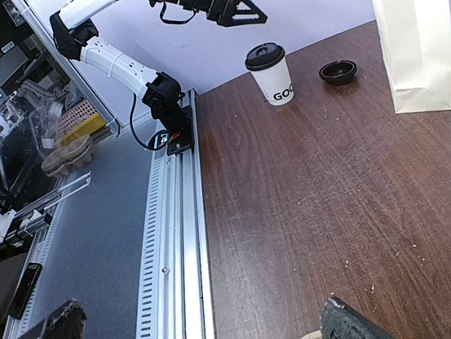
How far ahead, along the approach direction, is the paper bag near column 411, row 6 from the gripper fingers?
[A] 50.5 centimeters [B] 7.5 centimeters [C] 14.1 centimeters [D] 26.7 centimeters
[D] 26.7 centimeters
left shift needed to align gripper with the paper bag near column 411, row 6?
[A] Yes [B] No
[B] No
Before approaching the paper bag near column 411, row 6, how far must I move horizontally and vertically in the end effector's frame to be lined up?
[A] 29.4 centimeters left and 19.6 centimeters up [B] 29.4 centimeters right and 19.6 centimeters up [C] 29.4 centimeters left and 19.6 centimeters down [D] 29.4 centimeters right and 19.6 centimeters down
[B] 29.4 centimeters right and 19.6 centimeters up
